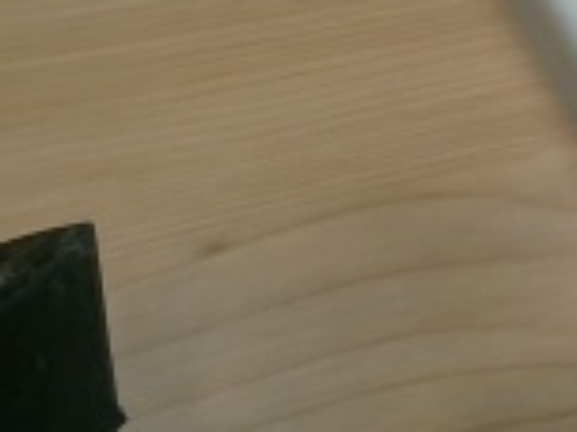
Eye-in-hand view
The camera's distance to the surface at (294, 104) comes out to 15.9 centimeters.
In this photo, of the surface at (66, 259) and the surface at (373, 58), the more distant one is the surface at (373, 58).
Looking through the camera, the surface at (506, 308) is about 13.5 centimeters away.
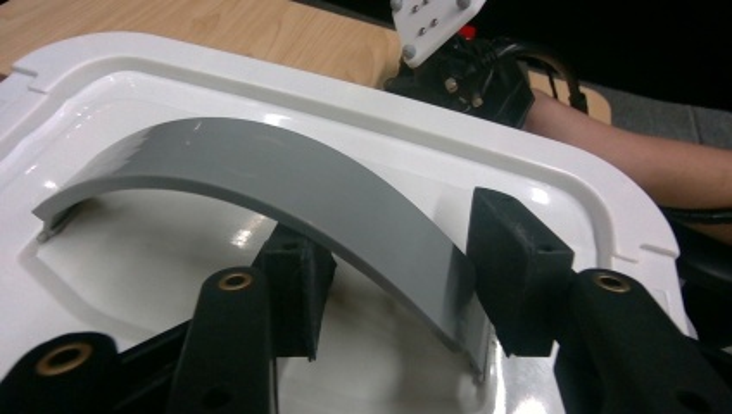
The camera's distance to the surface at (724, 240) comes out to 28.4 centimeters.
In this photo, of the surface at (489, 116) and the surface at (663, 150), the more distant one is the surface at (663, 150).
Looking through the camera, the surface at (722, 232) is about 27.3 centimeters away.
